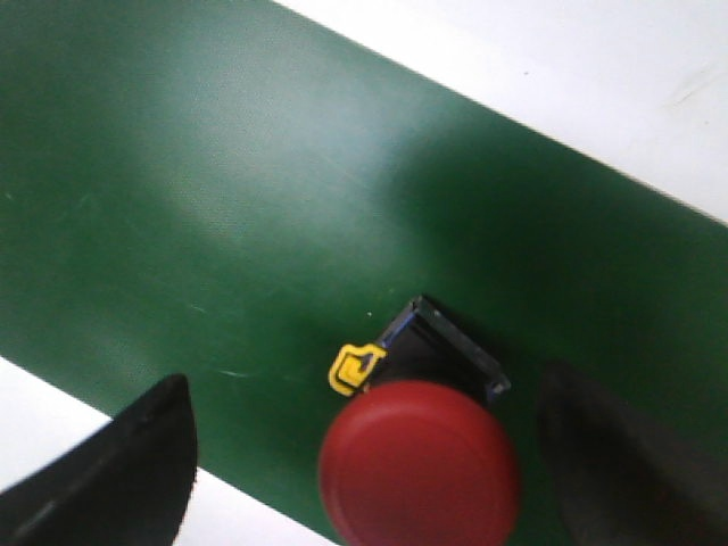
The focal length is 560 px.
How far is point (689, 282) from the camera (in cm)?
16.2
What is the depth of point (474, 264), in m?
0.171
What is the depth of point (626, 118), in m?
0.224
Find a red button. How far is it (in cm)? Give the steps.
Location: (418, 469)
Endpoints: (320, 463), (515, 463)
Size in pixels = 515 - 320 = 195 px
Actual size ≈ 3.9 cm
Distance = focal length × actual size / size in pixels = 560 × 3.9 / 195 = 11.2 cm
